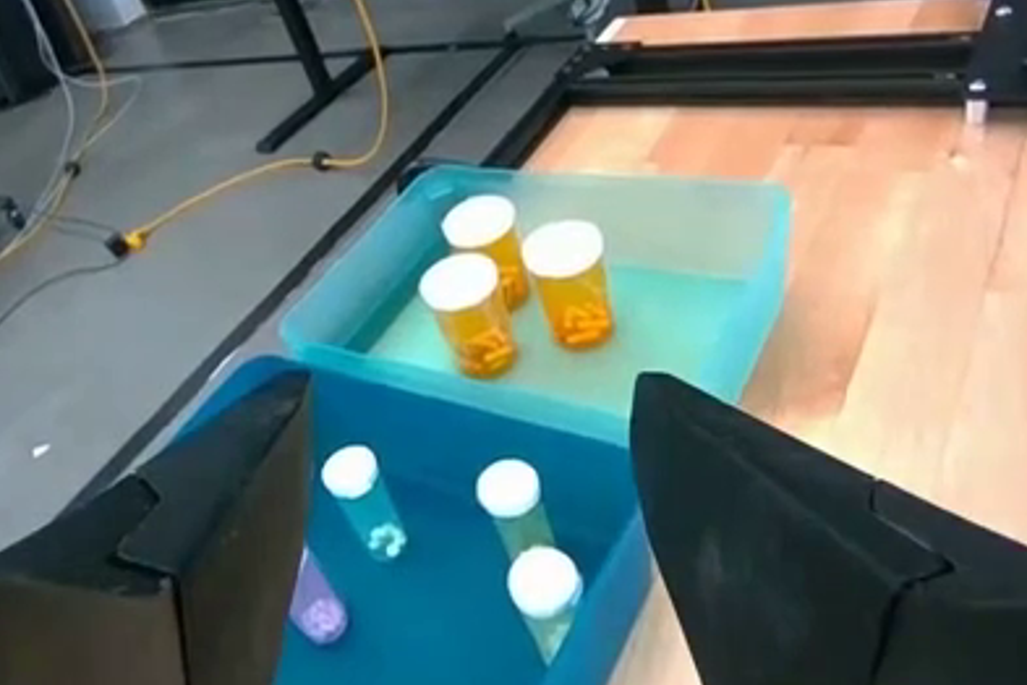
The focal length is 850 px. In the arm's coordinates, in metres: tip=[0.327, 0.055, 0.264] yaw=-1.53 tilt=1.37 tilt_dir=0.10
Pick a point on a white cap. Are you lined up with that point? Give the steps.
White cap: pixel (547, 584)
Spot straight below the gripper: below the image
Error right in the image: about -0.008 m
Error up in the image: about 0.132 m
Image right, in the arm's axes = (cos(yaw), sin(yaw)) = (cos(-1.53), sin(-1.53)) = (0.041, -0.999)
Image up, in the arm's axes = (-sin(yaw), cos(yaw)) = (0.999, 0.041)
Move = error right * image right + error up * image up = -0.008 * (0.041, -0.999) + 0.132 * (0.999, 0.041) = (0.132, 0.013) m
New position = tip + move = (0.327, 0.055) + (0.132, 0.013) = (0.459, 0.068) m
Length of the move = sqrt(0.132^2 + 0.013^2) = 0.133 m
Lined up (within 0.02 m)? 0.133 >= 0.02, so no
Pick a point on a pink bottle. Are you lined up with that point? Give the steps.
Pink bottle: pixel (314, 610)
Spot straight below the gripper: below the image
Error right in the image: about -0.121 m
Error up in the image: about 0.173 m
Image right, in the arm's axes = (cos(yaw), sin(yaw)) = (cos(-1.53), sin(-1.53)) = (0.041, -0.999)
Image up, in the arm's axes = (-sin(yaw), cos(yaw)) = (0.999, 0.041)
Move = error right * image right + error up * image up = -0.121 * (0.041, -0.999) + 0.173 * (0.999, 0.041) = (0.168, 0.128) m
New position = tip + move = (0.327, 0.055) + (0.168, 0.128) = (0.495, 0.183) m
Length of the move = sqrt(0.168^2 + 0.128^2) = 0.211 m
Lined up (within 0.02 m)? 0.211 >= 0.02, so no
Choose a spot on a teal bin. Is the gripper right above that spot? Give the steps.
Teal bin: pixel (696, 231)
Spot straight below the gripper: below the image
Error right in the image: about 0.118 m
Error up in the image: about 0.365 m
Image right, in the arm's axes = (cos(yaw), sin(yaw)) = (cos(-1.53), sin(-1.53)) = (0.041, -0.999)
Image up, in the arm's axes = (-sin(yaw), cos(yaw)) = (0.999, 0.041)
Move = error right * image right + error up * image up = 0.118 * (0.041, -0.999) + 0.365 * (0.999, 0.041) = (0.369, -0.103) m
New position = tip + move = (0.327, 0.055) + (0.369, -0.103) = (0.696, -0.048) m
Length of the move = sqrt(0.369^2 + (-0.103)^2) = 0.383 m
Lined up (within 0.02 m)? 0.383 >= 0.02, so no
